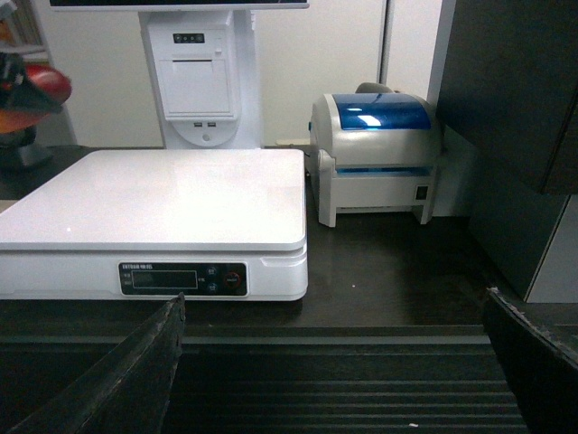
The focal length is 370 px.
What's the approach-axis offset to the blue-lidded label printer at (374,153) from the fingertips in cm? 40.7
if the hand moves 15 centimetres straight ahead, does it still fall short of the mango at (56,84) Yep
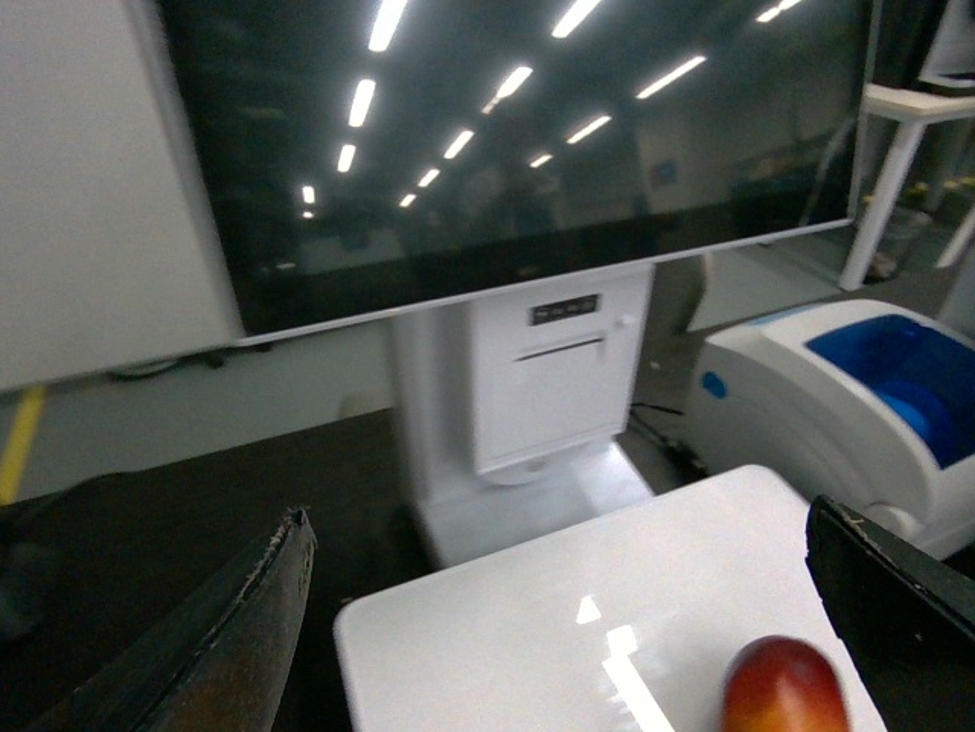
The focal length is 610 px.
What's the approach-axis offset to the mango at (783,691) from the fingertips in cm? 10.5
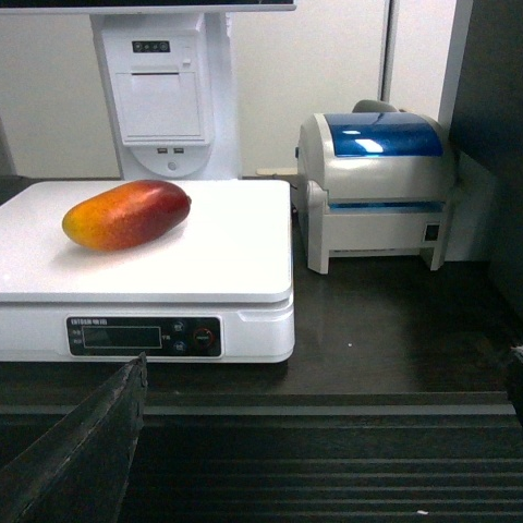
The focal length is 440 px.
What's the approach-axis offset to the scale at (197,251) from the fingertips in cm? 30.0
